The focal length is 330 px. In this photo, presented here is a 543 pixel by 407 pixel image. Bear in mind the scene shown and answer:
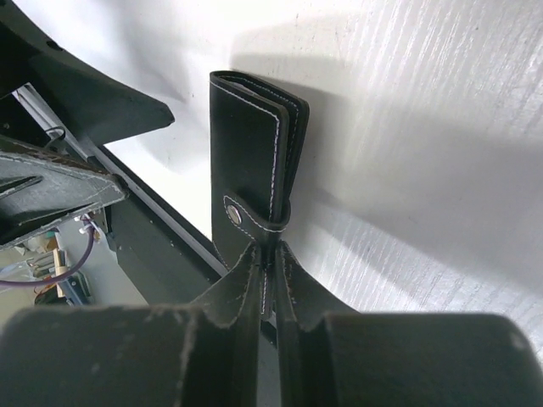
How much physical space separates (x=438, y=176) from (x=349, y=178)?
0.036m

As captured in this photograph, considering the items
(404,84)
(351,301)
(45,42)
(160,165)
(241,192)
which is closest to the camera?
(404,84)

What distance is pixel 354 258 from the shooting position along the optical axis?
0.153m

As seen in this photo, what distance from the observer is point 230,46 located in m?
0.169

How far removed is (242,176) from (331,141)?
0.135 feet

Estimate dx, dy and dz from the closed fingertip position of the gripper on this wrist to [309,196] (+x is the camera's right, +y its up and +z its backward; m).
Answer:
(0.019, 0.023, -0.012)

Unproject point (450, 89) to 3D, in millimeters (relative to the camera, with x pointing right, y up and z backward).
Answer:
(56, 37, -103)

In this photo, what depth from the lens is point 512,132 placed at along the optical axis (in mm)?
95

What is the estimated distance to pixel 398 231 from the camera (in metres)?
0.132

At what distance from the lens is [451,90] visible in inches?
4.07

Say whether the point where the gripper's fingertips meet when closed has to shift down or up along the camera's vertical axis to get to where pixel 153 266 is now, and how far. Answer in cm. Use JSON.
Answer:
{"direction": "down", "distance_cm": 4.3}

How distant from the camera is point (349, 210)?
0.146 metres

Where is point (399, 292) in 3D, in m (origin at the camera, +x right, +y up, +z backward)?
(0.054, -0.036, -0.140)

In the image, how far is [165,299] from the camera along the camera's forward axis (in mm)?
346

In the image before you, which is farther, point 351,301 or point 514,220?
point 351,301

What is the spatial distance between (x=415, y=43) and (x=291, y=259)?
0.083m

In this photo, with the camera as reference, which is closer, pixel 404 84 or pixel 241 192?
pixel 404 84

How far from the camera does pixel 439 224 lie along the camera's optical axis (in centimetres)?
11.9

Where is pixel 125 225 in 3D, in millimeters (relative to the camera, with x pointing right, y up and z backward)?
(-166, -20, -370)

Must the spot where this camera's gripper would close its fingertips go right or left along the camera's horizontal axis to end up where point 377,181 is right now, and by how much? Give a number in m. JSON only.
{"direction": "right", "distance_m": 0.043}

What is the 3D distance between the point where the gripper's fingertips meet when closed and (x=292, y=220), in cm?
3.1

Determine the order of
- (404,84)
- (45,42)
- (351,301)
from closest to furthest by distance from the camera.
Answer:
(404,84) → (351,301) → (45,42)

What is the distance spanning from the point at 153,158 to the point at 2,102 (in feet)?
0.339

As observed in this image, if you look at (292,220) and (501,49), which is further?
(292,220)

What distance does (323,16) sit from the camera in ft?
0.417

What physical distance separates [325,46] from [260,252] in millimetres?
86

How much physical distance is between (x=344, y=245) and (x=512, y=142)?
0.078m
